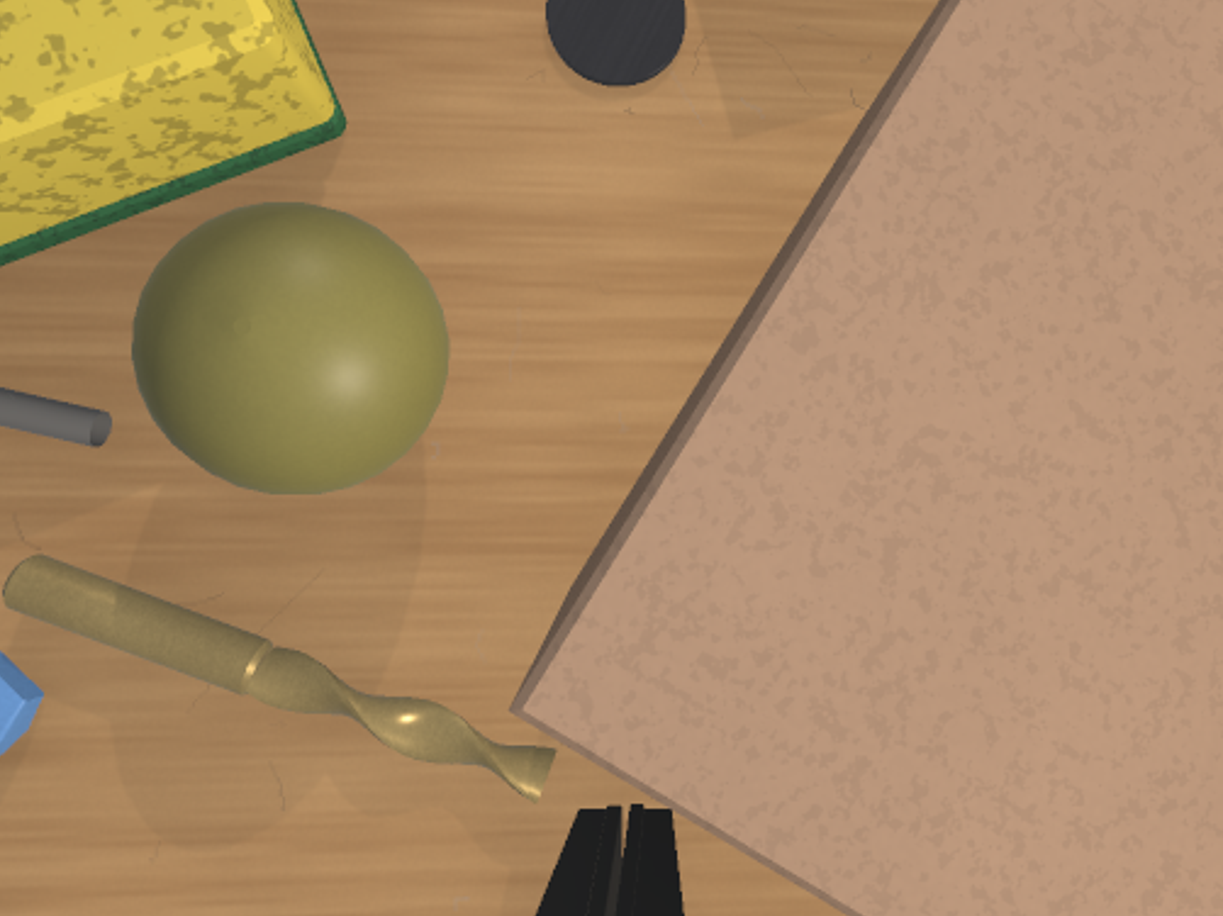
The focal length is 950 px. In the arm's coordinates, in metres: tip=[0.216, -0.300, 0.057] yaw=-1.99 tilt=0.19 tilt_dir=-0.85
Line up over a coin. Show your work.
Coin: at (615, 15)
Spot straight below the gripper: (625, 786)
Gap right in the picture ≈ -0.001 m
Gap up in the picture ≈ 0.133 m
Picture right, in the arm's axes = (cos(yaw), sin(yaw)) = (cos(-1.99), sin(-1.99)) = (-0.407, -0.913)
Picture up, in the arm's axes = (-sin(yaw), cos(yaw)) = (0.913, -0.407)
Move = gap right · picture right + gap up · picture up = -0.001 · (-0.407, -0.913) + 0.133 · (0.913, -0.407) = (0.122, -0.053) m
Target = tip + move = (0.216, -0.300) + (0.122, -0.053) = (0.338, -0.353) m
Distance to move = √(0.122² + (-0.053)²) = 0.133 m
Lined up already (within 0.02 m)? 0.133 ≥ 0.02, so no
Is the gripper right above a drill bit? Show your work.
Drill bit: at (257, 668)
Spot straight below the gripper: (625, 786)
Gap right in the picture ≈ -0.058 m
Gap up in the picture ≈ 0.022 m
Picture right, in the arm's axes = (cos(yaw), sin(yaw)) = (cos(-1.99), sin(-1.99)) = (-0.407, -0.913)
Picture up, in the arm's axes = (-sin(yaw), cos(yaw)) = (0.913, -0.407)
Move = gap right · picture right + gap up · picture up = -0.058 · (-0.407, -0.913) + 0.022 · (0.913, -0.407) = (0.044, 0.044) m
Target = tip + move = (0.216, -0.300) + (0.044, 0.044) = (0.260, -0.256) m
Distance to move = √(0.044² + 0.044²) = 0.062 m
Lined up (within 0.02 m)? 0.062 ≥ 0.02, so no
